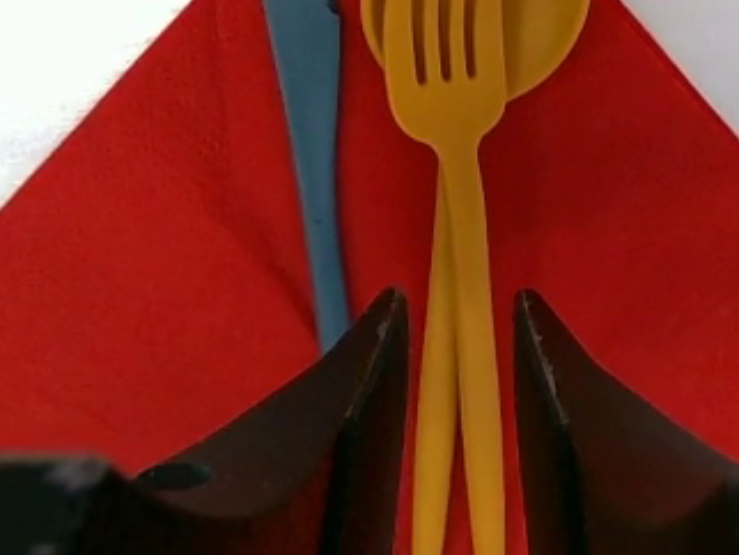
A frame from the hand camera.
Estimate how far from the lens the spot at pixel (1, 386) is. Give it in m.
Around 0.194 m
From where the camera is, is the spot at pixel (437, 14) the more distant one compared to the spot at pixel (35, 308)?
Nope
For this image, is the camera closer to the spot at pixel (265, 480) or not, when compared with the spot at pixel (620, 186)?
Yep
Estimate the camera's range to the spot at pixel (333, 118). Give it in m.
Around 0.171 m
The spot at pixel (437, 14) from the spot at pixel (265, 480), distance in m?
Around 0.106 m
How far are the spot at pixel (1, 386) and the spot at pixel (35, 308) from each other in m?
Around 0.019 m
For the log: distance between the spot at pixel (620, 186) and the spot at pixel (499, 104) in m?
Around 0.035 m
